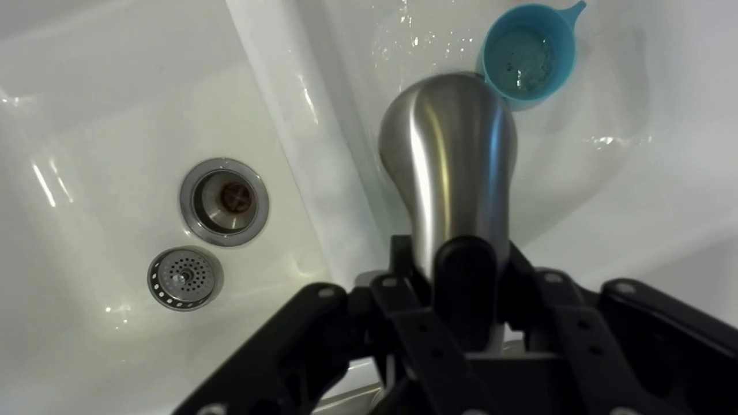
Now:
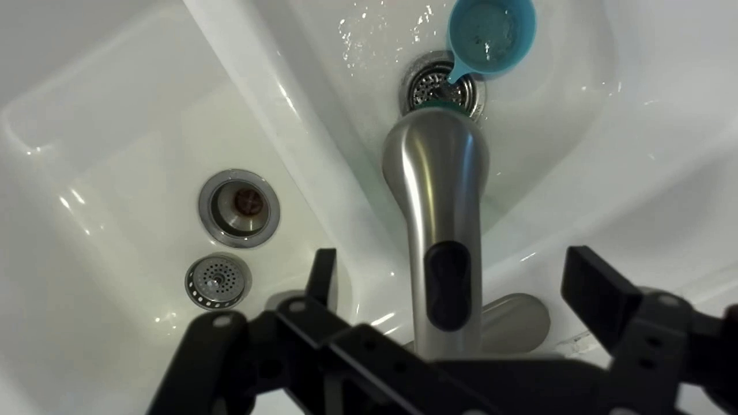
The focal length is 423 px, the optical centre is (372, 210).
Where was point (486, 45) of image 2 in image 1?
[519, 72]
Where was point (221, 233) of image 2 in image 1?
[199, 225]
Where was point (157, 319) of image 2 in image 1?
[108, 309]
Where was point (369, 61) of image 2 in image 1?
[393, 69]
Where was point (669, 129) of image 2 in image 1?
[706, 188]
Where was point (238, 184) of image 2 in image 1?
[229, 176]
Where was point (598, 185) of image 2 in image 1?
[624, 235]
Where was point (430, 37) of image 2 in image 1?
[462, 55]
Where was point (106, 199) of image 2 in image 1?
[81, 167]
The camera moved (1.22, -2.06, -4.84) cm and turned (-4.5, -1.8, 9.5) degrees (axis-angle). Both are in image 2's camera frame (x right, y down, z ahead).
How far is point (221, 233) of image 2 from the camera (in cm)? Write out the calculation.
Match in image 1: (199, 225)
Lens distortion: small
Corrected for the turn = (199, 225) rotated by (4.5, 1.8, -9.5) degrees = (217, 219)
Parallax in y = 219 - 233 = -14 px
Pixels from centre = 219 - 210 = 9 px
Depth = (focal length * move down - pixels from centre * move ahead) / parallax = (423 * (-2.06) - 9 * (-4.84)) / (-14) = (-871.38 - (-43.56)) / (-14) = -827.82 / (-14) = 59.1 cm
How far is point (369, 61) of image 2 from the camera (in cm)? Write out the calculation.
Match in image 1: (393, 69)
Lens distortion: small
Corrected for the turn = (393, 69) rotated by (4.5, 1.8, -9.5) degrees = (380, 28)
Parallax in y = 28 - 61 = -33 px
Pixels from centre = 28 - 210 = -182 px
Depth = (focal length * move down - pixels from centre * move ahead) / parallax = (423 * (-2.06) - (-182) * (-4.84)) / (-33) = (-871.38 - 880.88) / (-33) = -1752.26 / (-33) = 53.1 cm
